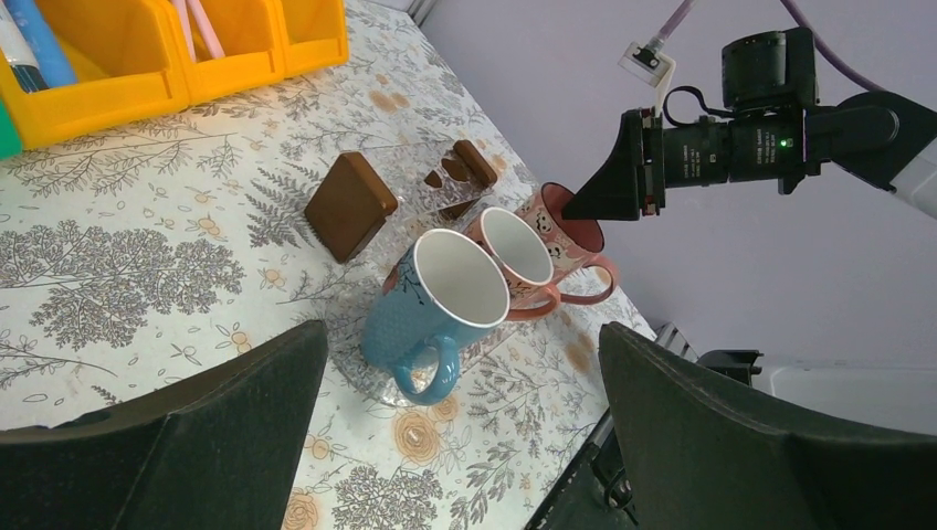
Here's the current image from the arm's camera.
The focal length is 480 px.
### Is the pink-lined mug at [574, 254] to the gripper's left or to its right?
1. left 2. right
2.

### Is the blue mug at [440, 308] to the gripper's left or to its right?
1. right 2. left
2.

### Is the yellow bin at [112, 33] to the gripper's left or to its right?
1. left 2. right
1.

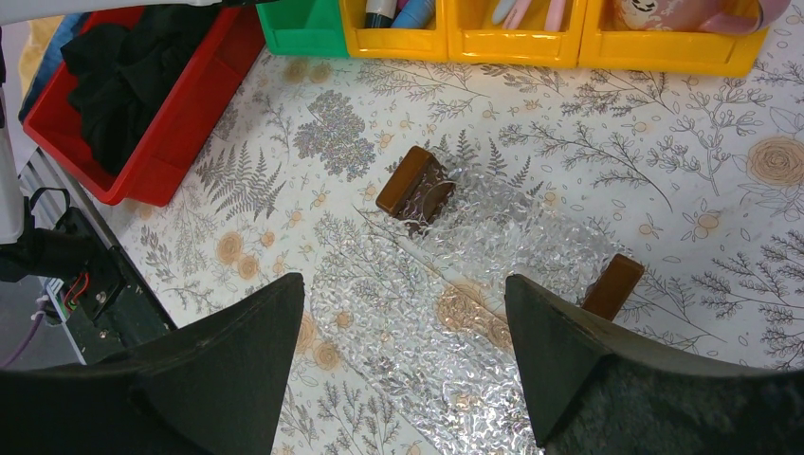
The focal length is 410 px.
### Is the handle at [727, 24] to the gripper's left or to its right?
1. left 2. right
2.

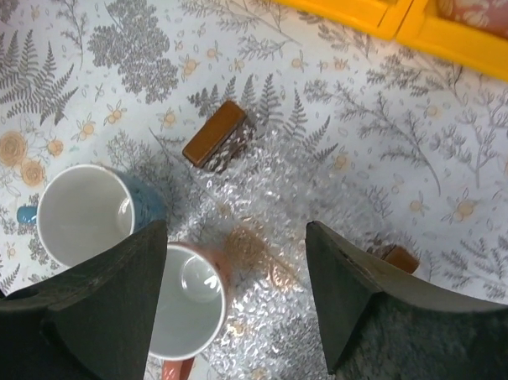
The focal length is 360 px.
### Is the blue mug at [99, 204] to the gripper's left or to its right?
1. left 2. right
1.

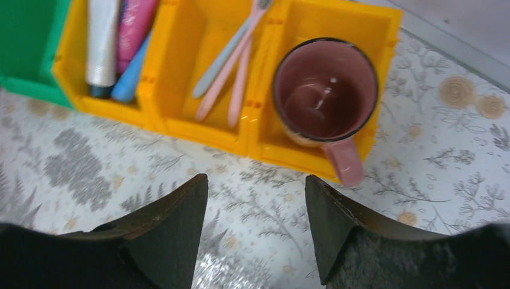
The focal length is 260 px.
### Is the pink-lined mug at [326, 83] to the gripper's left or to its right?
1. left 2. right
2.

